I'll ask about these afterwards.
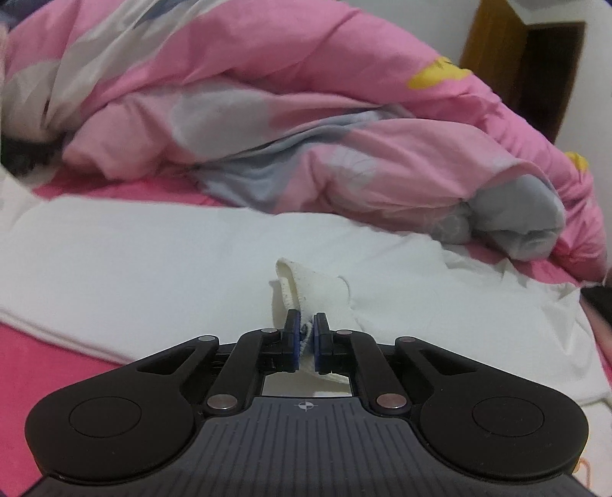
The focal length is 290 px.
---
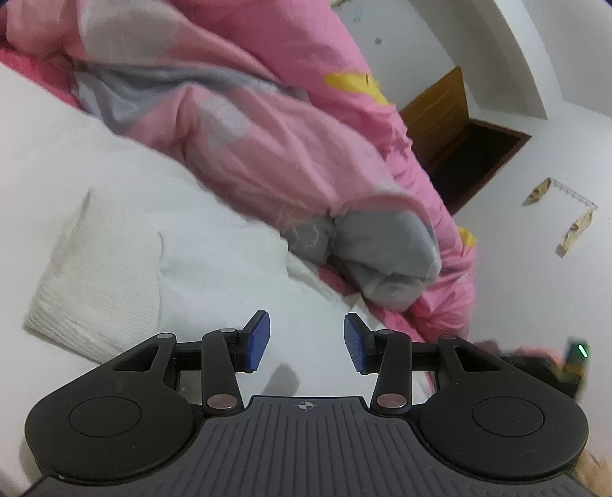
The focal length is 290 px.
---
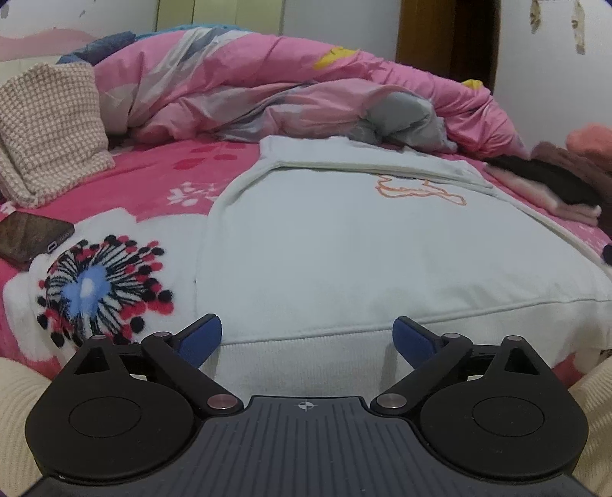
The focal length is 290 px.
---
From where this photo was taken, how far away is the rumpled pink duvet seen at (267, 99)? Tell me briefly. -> Roughly 22.2 in.
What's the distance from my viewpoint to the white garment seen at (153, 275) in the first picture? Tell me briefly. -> Depth: 7.2 in.
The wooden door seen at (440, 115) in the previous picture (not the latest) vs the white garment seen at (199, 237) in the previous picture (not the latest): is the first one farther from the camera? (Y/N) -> Y.
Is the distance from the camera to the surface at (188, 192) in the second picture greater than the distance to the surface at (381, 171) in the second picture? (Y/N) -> N.
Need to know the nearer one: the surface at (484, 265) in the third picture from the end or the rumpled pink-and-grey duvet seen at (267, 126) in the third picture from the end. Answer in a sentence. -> That's the rumpled pink-and-grey duvet seen at (267, 126) in the third picture from the end.
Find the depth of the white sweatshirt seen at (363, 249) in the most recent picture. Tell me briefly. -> About 8.8 in.
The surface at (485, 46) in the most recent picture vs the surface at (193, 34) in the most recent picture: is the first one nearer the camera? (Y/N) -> N.
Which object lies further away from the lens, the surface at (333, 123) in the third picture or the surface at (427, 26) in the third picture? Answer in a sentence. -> I'd go with the surface at (427, 26) in the third picture.
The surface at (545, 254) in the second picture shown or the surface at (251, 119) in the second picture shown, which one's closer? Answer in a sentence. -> I'd say the surface at (251, 119) in the second picture shown.
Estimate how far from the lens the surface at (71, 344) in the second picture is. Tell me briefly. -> Around 2.8 in.
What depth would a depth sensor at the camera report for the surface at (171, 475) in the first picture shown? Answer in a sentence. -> I'd estimate 1.4 in.
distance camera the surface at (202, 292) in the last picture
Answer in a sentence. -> I'd estimate 6.8 in.
